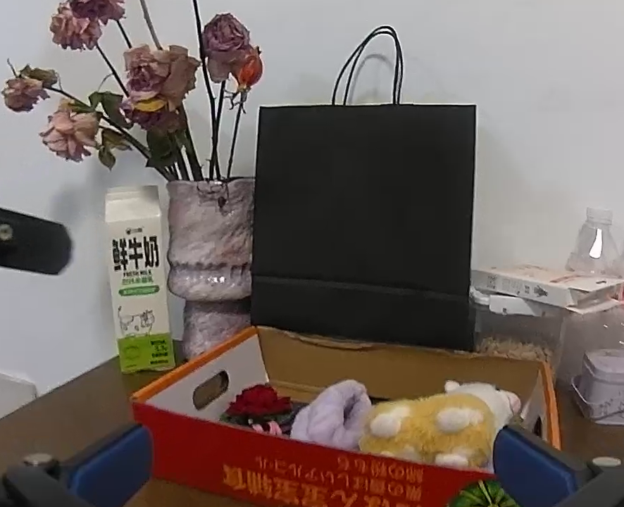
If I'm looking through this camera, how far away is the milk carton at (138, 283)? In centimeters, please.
Around 63.1 cm.
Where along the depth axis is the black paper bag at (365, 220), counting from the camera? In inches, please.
About 22.5 in.
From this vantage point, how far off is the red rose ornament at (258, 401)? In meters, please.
About 0.492 m.
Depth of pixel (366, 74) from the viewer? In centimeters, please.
That's 66.0 cm.
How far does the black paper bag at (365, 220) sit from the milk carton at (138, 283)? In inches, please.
Just about 11.4 in.
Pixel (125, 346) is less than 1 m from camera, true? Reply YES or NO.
YES
